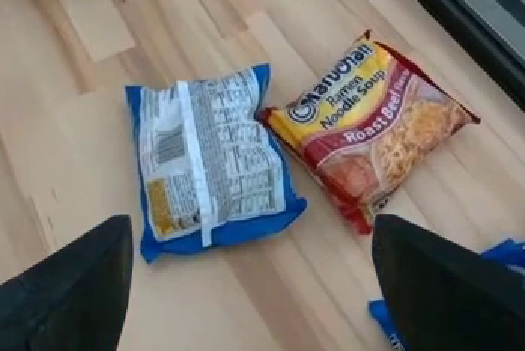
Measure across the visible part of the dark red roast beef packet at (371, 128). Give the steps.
Real size ~ 9.3 cm
Endpoints: (322, 79), (412, 168)
Size in pixels = sqrt((412 - 322)**2 + (168 - 79)**2) = 127 px
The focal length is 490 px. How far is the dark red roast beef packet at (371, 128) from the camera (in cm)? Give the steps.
Distance = focal length * real size / size in pixels = 490 * 9.3 / 127 = 35.9 cm
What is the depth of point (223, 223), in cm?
33.5
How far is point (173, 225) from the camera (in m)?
0.331
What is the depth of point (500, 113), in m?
0.402
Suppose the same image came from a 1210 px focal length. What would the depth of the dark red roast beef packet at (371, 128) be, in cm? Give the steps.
Distance = focal length * real size / size in pixels = 1210 * 9.3 / 127 = 88.6 cm
